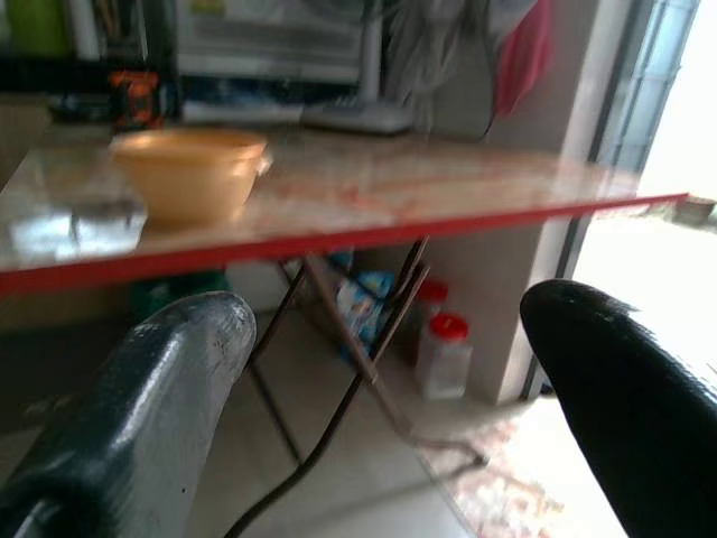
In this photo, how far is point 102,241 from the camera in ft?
1.120

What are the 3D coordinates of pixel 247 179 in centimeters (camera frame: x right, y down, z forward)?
(-9.2, -7.0, 38.7)

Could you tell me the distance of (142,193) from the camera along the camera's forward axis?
366 millimetres

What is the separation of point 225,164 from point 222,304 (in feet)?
0.957

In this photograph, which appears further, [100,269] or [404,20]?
[404,20]

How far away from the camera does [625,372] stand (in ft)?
0.229

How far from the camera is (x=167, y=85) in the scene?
123.7 cm

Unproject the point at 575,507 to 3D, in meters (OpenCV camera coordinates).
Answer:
(0.471, 0.525, 0.965)

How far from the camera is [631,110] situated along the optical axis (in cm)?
96.3

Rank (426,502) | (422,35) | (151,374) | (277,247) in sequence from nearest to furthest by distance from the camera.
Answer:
(151,374)
(277,247)
(426,502)
(422,35)

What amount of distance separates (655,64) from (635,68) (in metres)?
0.060

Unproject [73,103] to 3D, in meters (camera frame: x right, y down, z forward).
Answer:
(-0.556, -0.312, 0.896)

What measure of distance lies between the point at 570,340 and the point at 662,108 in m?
1.166

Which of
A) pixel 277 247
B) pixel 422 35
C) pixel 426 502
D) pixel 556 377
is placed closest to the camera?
pixel 556 377

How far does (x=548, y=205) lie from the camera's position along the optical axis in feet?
1.722

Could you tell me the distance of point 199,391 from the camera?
75mm

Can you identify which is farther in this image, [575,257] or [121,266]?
[575,257]

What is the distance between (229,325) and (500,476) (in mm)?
1097

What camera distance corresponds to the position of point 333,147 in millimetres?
757

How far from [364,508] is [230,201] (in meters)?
0.781

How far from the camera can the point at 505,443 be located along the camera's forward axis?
1110 millimetres

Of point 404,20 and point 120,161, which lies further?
point 404,20
